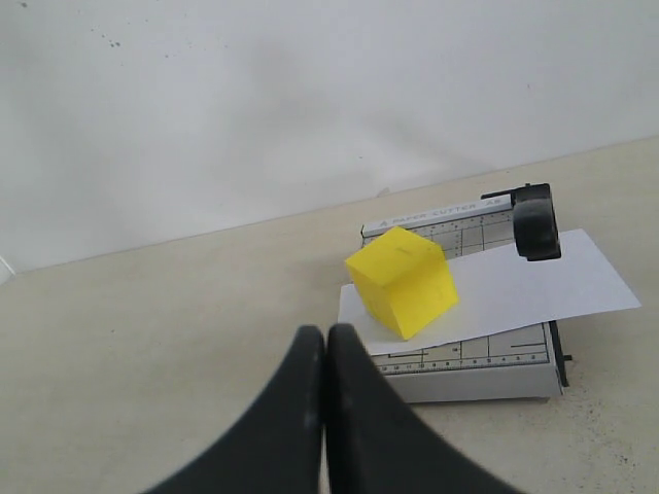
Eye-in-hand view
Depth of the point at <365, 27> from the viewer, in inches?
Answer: 23.7 inches
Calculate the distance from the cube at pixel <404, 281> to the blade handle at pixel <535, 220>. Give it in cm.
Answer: 16.9 centimetres
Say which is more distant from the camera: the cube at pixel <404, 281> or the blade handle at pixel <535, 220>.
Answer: The cube
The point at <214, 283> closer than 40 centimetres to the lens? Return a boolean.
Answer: False
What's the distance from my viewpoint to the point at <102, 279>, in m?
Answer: 0.881 metres
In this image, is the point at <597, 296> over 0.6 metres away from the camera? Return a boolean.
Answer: False
